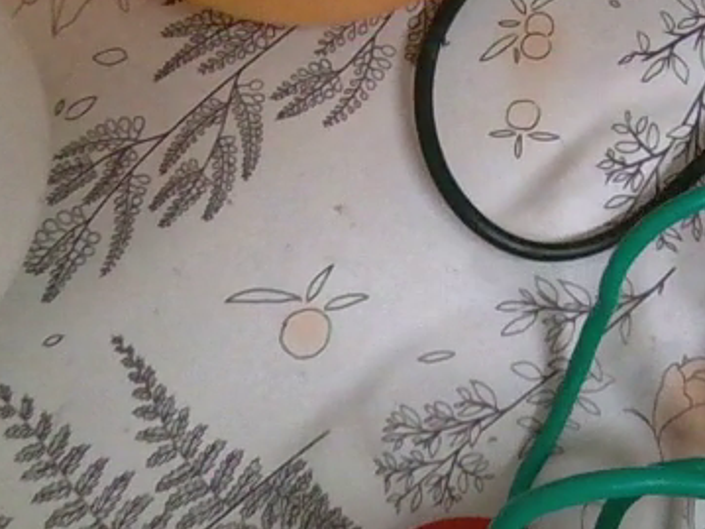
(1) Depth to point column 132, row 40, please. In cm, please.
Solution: about 13.3 centimeters
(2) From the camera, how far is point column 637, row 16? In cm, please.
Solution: about 13.5 centimeters
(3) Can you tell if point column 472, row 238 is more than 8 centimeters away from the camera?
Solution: yes
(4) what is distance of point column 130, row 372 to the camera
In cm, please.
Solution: about 12.2 centimeters
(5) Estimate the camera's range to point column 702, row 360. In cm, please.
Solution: about 12.4 centimeters
